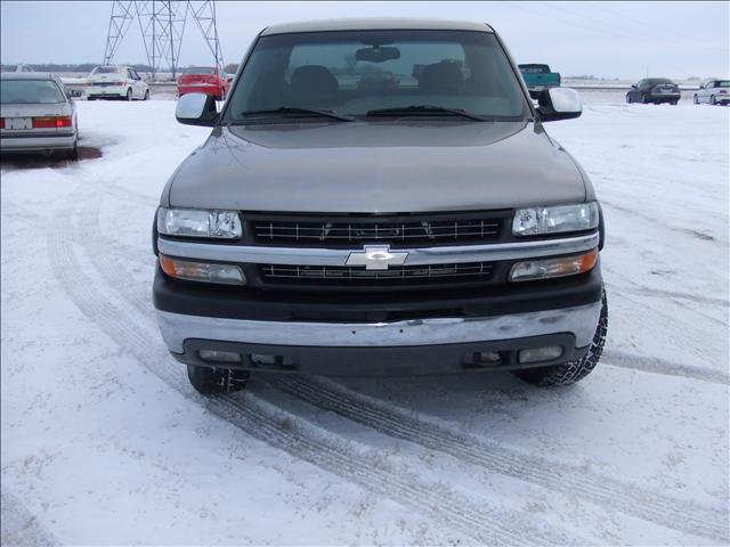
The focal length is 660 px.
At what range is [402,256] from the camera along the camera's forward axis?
2545 mm

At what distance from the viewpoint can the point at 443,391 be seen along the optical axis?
3.45 metres

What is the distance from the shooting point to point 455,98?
3.76 m

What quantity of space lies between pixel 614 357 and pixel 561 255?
1.42 m

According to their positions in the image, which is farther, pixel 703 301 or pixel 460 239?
pixel 703 301

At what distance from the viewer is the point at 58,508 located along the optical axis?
2555 millimetres

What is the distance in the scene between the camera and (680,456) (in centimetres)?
288

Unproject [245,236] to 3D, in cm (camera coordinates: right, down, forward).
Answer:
(-48, -15, 264)

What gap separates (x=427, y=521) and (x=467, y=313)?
803 mm

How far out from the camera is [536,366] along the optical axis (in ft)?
9.10

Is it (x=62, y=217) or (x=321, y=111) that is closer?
(x=321, y=111)

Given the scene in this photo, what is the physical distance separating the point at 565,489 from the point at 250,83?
2.88m

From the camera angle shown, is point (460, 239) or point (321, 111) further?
point (321, 111)

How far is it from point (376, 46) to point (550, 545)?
9.85 ft

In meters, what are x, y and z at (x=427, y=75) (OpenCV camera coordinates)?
(0.37, -1.17, 3.87)

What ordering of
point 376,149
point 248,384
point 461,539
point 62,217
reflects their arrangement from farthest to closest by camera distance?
point 62,217, point 248,384, point 376,149, point 461,539

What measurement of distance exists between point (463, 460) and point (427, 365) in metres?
0.53

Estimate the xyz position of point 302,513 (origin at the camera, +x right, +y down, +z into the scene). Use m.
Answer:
(-0.24, 0.92, 2.53)

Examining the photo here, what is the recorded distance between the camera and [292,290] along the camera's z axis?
8.73 feet

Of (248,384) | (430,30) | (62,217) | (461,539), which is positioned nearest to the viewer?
(461,539)

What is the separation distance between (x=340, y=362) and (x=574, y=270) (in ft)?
3.47

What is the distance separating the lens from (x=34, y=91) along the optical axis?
10.7 meters

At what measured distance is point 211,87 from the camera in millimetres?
26984
